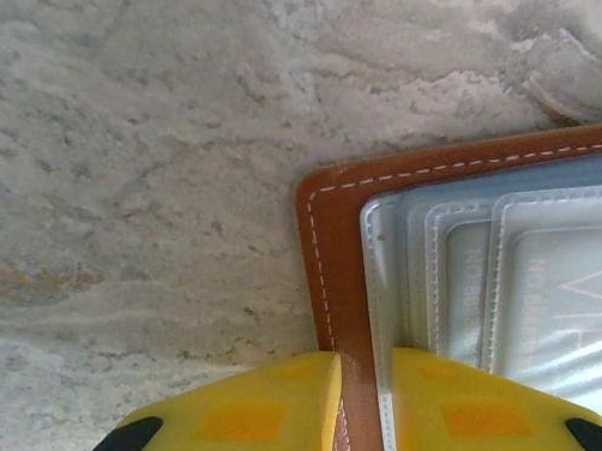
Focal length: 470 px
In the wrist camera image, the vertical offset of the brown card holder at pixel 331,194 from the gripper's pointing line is 40 mm up.
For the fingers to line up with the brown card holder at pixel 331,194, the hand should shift 5 mm to the left.
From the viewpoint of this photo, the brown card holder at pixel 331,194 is 74 mm away.
